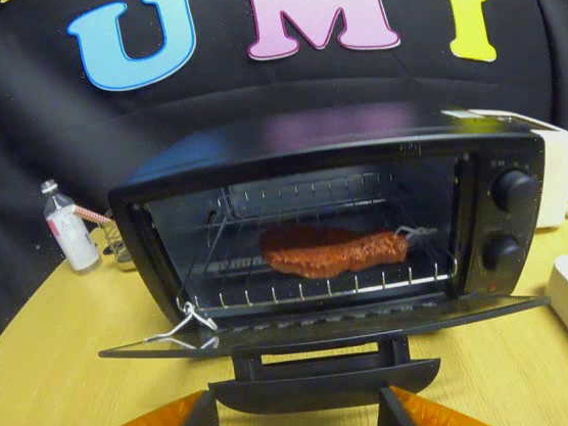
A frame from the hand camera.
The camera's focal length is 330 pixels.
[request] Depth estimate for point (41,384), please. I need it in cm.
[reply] 27.1
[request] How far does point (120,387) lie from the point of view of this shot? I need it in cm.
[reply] 26.0
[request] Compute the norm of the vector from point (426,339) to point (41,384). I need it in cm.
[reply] 43.7
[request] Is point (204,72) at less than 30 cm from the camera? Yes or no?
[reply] No.
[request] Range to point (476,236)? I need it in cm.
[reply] 22.8
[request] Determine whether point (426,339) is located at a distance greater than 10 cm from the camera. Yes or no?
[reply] Yes.
